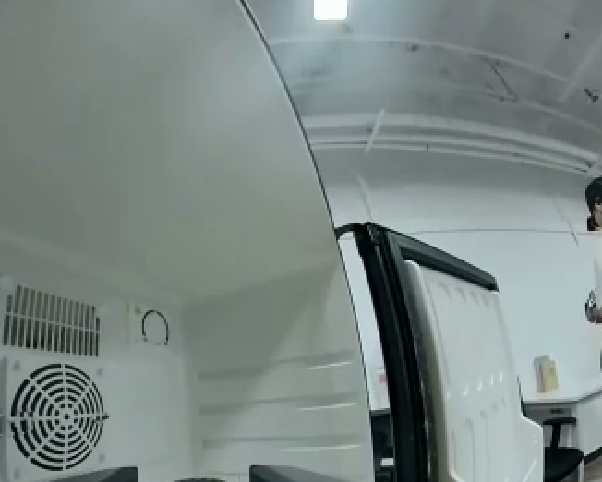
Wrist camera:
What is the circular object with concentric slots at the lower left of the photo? It is a round vent cover, apparently for a fan.
Less than 10 centimetres between the lens and the point at (405, 305)? Reply YES or NO. NO
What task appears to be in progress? Reaching inside an open refrigerator-like cabinet
Distance from the point at (405, 305) to the round fan grille located at (58, 414)? Measure in cm. Number only. 32.8
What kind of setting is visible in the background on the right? The background shows an indoor room with white walls, a desk and a black chair.
Under 6 centimetres from the camera, the point at (8, 192)? Reply YES or NO. NO
